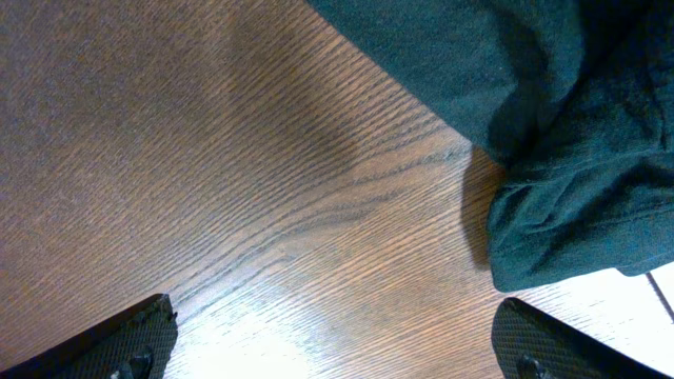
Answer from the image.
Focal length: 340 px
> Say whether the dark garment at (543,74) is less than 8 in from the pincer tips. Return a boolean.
true
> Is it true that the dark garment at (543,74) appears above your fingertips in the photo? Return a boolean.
true
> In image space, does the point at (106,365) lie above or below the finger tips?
below
